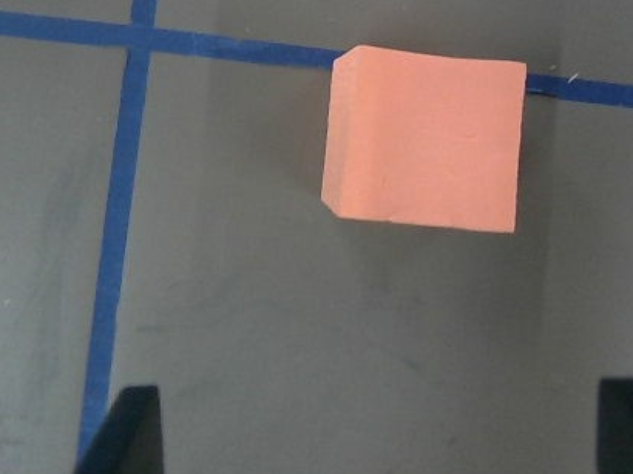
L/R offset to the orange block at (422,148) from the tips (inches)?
right 0.9
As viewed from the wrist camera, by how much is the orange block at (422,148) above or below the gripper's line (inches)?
up 1.9
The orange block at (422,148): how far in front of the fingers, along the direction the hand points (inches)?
3.4
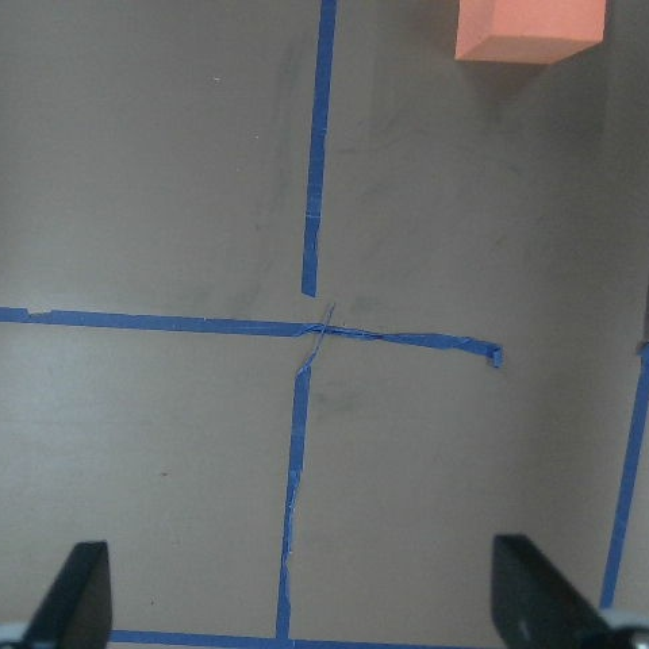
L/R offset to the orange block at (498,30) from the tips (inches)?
right 4.8
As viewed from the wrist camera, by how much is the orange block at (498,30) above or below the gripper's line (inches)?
up 8.0
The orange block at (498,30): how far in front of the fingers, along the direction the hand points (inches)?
7.9
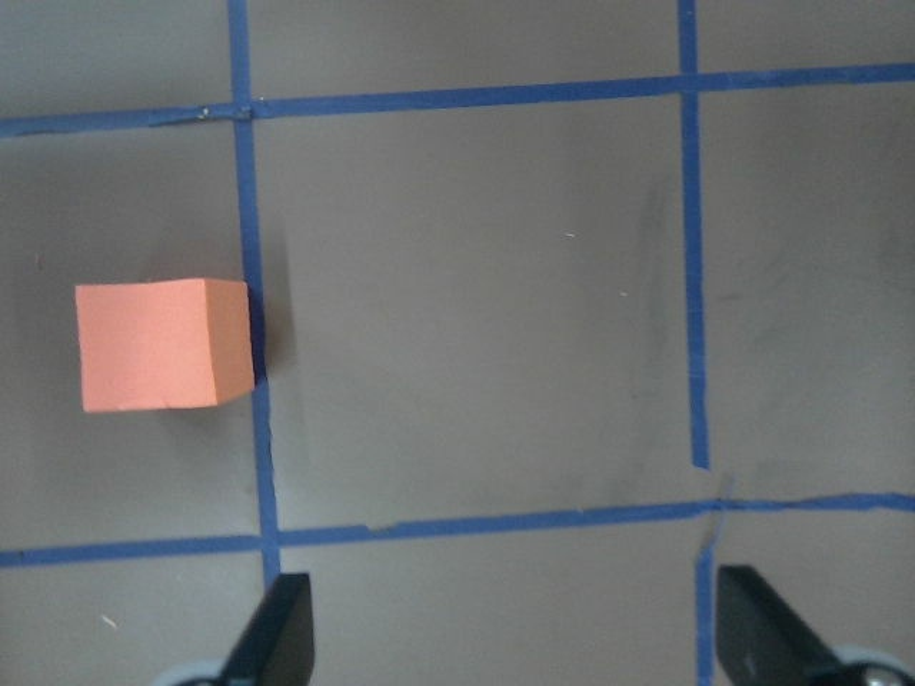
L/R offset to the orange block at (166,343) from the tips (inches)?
left 5.9
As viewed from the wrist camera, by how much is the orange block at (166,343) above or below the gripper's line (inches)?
up 1.8
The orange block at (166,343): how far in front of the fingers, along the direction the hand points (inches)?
6.0
